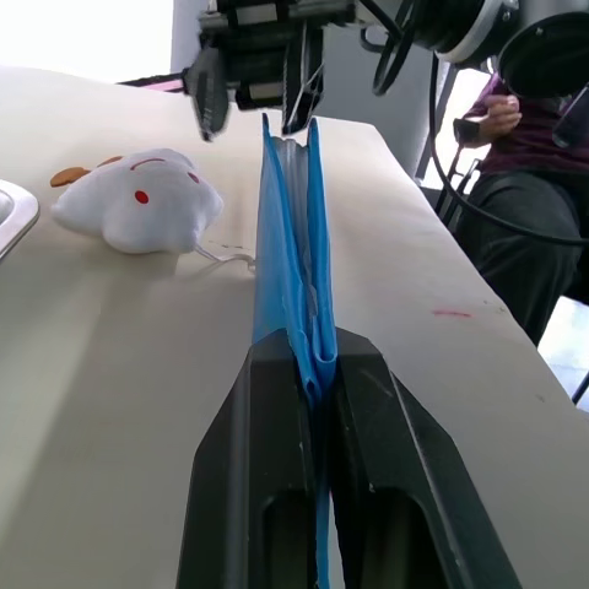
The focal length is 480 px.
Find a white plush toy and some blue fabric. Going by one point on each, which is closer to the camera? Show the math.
White plush toy: pixel (147, 201), depth ≈ 23.3 cm
Blue fabric: pixel (319, 334), depth ≈ 8.1 cm
Depths: 8.1 < 23.3
Closer to the camera: blue fabric
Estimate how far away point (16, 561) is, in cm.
11.6
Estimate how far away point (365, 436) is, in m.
0.063
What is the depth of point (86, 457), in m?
0.144
